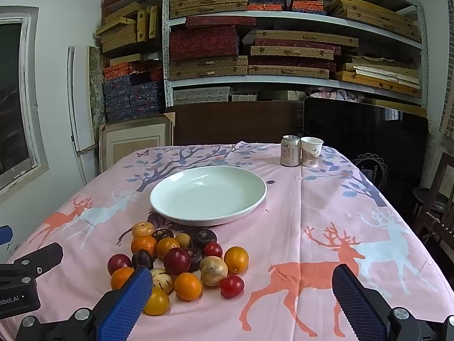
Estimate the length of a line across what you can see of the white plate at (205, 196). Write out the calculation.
Actual span ≈ 25.0 cm
Opposite edges: (151, 204), (266, 187)
Apparent span = √((266 − 151)² + (204 − 187)²) = 116 px
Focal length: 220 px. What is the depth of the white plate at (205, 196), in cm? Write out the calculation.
Depth = focal length × actual span / apparent span = 220 × 25.0 / 116 = 47.4 cm
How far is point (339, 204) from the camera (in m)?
0.465
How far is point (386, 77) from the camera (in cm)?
111.1
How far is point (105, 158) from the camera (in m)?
1.463
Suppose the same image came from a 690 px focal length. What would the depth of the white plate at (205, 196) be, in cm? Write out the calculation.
Depth = focal length × actual span / apparent span = 690 × 25.0 / 116 = 148.7 cm
